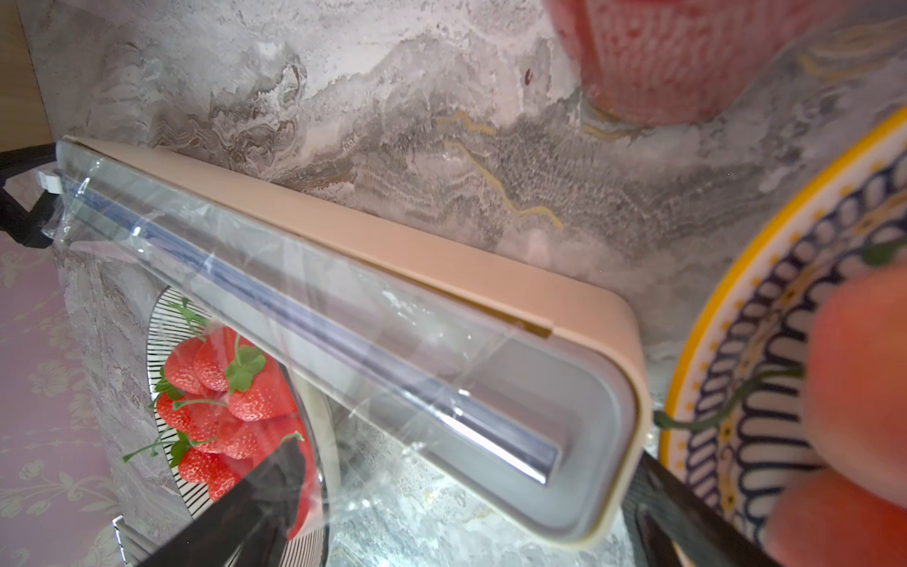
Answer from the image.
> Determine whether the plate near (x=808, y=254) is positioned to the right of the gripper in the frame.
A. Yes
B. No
A
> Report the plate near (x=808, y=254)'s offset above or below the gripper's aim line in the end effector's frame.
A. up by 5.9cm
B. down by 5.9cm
A
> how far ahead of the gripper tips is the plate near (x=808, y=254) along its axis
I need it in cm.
0.7cm
